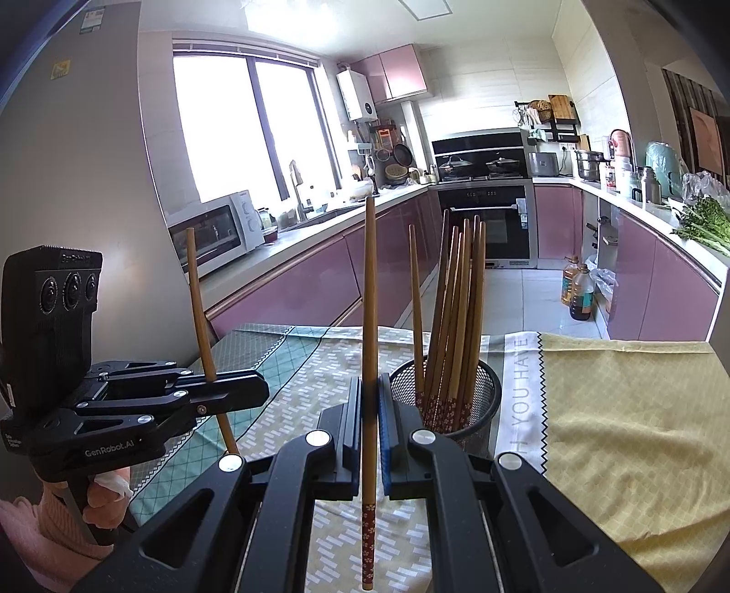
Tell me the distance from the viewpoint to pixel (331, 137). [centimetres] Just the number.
207.1
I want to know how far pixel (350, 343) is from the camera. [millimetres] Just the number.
434
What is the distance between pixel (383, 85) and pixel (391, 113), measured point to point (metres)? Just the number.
0.352
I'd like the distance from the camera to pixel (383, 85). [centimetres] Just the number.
199.3
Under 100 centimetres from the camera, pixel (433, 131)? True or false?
false
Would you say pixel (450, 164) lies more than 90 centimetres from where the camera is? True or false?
true
